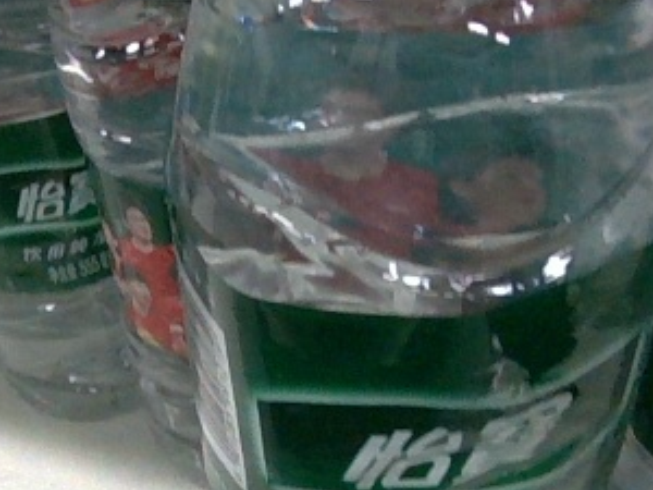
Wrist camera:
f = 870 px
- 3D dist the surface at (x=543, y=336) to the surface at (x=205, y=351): 0.04 metres
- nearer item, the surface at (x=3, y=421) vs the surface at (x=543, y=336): the surface at (x=543, y=336)
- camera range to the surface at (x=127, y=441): 0.27 metres
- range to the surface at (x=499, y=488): 0.10 metres
